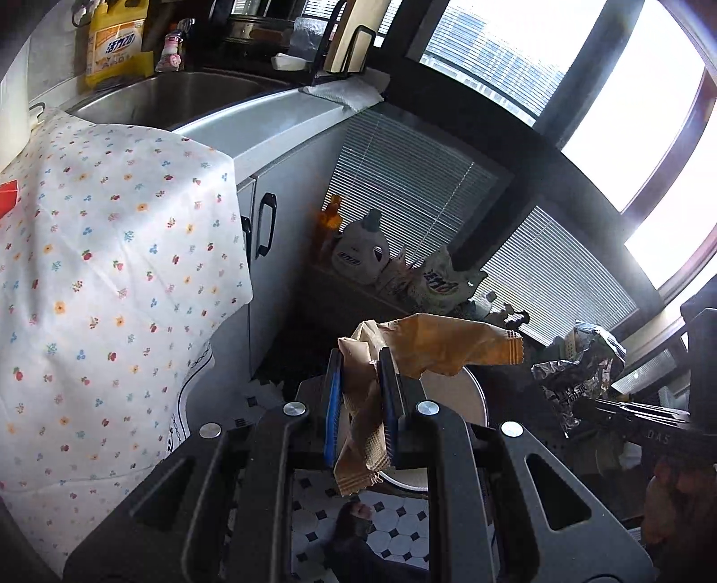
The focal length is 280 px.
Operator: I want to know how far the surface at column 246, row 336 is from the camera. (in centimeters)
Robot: 58.8 centimeters from the camera.
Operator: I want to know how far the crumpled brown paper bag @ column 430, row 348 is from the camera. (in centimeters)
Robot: 14.1 centimeters from the camera.
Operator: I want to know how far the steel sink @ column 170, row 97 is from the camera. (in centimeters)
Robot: 36.8 centimeters from the camera.
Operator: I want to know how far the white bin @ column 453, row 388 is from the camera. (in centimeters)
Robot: 45.9 centimeters from the camera.
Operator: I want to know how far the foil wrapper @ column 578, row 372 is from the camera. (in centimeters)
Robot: 16.9 centimeters from the camera.
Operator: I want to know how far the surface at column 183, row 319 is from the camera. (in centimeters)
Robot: 21.2 centimeters from the camera.
